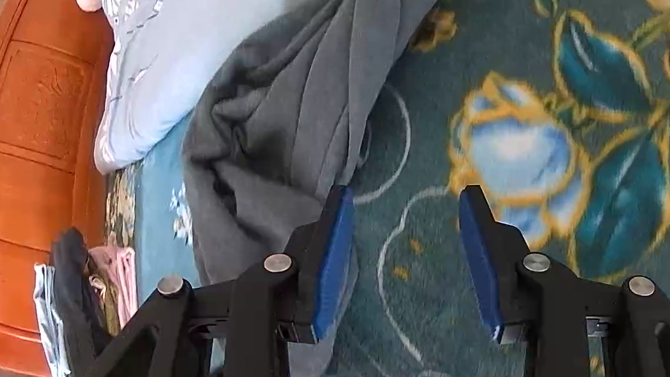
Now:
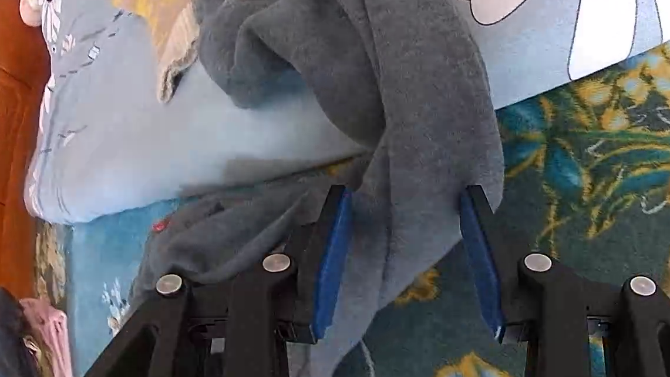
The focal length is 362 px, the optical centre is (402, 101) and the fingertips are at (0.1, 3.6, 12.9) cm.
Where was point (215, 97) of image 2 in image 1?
out of view
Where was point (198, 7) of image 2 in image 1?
out of view
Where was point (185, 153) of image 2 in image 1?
[254, 3]
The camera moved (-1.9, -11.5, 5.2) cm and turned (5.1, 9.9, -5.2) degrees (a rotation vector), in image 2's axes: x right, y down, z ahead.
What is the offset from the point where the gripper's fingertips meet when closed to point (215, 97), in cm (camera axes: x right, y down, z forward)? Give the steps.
Same point in image 1: out of view, so can't triangulate
Depth by eye: about 23.3 cm
Right of the camera: about -13.3 cm
Down from the camera: about -0.3 cm
From the fingertips = (right, down, depth) - fingertips = (-13.3, -0.3, 23.3) - (0.1, 3.6, 12.9) = (-13.4, -3.9, 10.4) cm
Between the fingers? no
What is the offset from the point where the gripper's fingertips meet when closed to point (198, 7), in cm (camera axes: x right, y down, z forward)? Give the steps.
Same point in image 1: out of view, so can't triangulate
Depth by eye: about 26.2 cm
Right of the camera: about -17.1 cm
Down from the camera: about -7.9 cm
From the fingertips = (right, down, depth) - fingertips = (-17.1, -7.9, 26.2) - (0.1, 3.6, 12.9) = (-17.2, -11.5, 13.3) cm
Between the fingers? no
